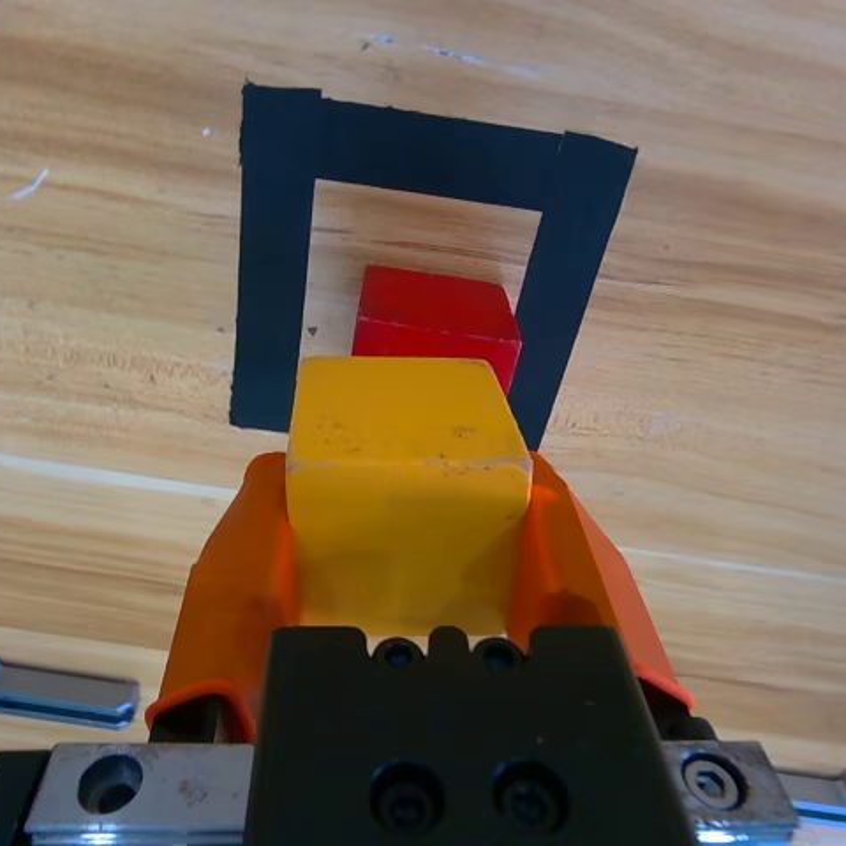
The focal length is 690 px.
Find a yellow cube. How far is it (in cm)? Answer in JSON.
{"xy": [408, 450], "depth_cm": 11.6}
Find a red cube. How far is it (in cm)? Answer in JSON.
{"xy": [427, 316], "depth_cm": 17.1}
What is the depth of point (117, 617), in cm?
28.3
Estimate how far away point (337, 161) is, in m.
0.18
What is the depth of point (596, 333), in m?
0.20
